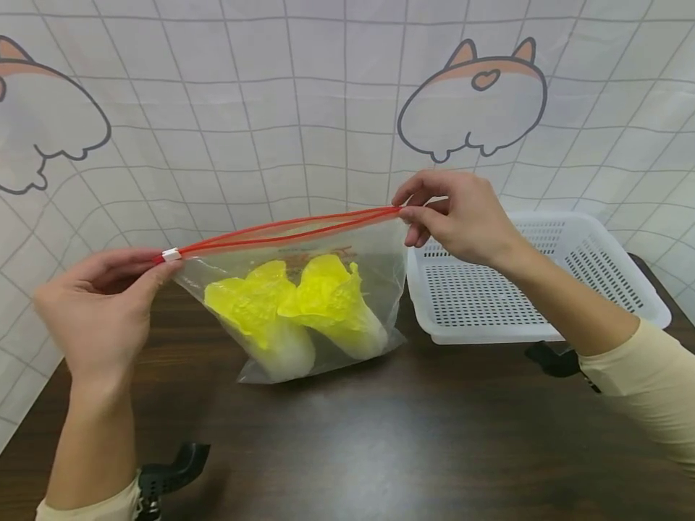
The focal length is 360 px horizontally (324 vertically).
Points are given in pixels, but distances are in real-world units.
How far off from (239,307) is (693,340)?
68.7 centimetres

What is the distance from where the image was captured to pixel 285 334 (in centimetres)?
43.6

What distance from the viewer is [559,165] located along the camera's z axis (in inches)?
21.98

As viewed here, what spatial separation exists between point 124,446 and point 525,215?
2.176ft

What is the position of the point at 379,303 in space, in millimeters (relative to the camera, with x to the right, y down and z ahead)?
(47, 71, 524)

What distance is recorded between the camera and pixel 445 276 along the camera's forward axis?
21.25 inches

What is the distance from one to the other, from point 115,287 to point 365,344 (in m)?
0.285

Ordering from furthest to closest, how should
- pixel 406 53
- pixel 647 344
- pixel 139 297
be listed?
pixel 406 53, pixel 139 297, pixel 647 344

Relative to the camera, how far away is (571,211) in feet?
2.036

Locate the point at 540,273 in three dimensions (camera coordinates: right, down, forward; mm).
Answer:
(165, 13, 298)

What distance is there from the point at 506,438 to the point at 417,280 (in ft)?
0.835

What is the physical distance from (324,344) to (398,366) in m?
0.122

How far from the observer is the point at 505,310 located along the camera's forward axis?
1.619ft

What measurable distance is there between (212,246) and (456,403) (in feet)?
1.250

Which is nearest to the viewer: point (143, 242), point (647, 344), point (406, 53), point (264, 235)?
point (647, 344)

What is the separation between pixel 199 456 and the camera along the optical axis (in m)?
0.353

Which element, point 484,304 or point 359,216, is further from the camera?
point 484,304

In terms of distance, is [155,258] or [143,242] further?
[143,242]

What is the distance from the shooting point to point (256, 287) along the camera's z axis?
39.0cm

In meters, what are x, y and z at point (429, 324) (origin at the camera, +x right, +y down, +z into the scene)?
(0.110, 0.095, 0.477)

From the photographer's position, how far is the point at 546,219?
0.637m

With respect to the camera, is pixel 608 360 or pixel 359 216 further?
pixel 359 216

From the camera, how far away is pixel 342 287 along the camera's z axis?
406 millimetres
